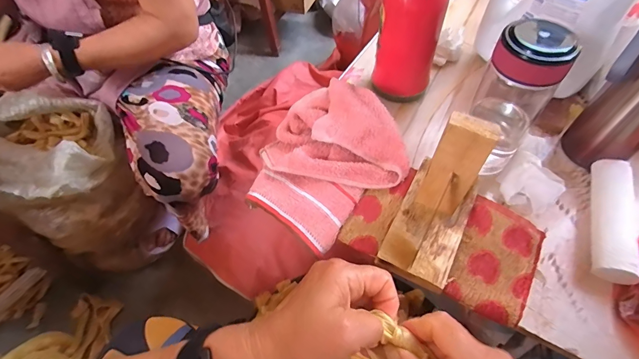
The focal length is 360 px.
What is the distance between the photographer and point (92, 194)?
2.228 feet

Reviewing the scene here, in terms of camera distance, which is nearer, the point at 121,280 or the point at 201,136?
the point at 201,136

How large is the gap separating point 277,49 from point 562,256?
3.865 feet

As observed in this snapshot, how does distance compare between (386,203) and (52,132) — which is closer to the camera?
(386,203)

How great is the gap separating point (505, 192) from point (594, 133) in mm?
128

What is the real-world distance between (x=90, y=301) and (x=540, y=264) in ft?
2.950

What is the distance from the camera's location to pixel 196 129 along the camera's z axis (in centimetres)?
57.8

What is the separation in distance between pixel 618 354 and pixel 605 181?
18.4 centimetres

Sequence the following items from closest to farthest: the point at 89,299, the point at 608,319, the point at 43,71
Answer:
the point at 608,319
the point at 43,71
the point at 89,299

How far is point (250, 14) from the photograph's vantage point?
1456 millimetres

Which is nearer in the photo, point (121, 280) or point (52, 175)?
point (52, 175)

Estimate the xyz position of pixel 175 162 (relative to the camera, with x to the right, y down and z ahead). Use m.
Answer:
(-0.214, -0.025, 0.532)

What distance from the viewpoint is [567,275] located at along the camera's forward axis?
0.372 metres

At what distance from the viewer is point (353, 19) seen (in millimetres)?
1178

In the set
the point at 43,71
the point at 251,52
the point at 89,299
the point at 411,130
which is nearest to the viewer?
the point at 411,130

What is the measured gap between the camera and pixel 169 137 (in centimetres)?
54.1

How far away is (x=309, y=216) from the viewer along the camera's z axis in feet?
1.343

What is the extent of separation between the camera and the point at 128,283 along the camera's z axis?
86.3 centimetres

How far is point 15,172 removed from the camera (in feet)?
2.121

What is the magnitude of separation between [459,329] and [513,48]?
10.10 inches

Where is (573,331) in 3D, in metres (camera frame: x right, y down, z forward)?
(0.243, 0.145, 0.342)

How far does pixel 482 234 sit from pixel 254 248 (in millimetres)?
454

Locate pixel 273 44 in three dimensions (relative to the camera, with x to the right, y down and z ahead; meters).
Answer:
(-0.170, -0.502, 1.332)
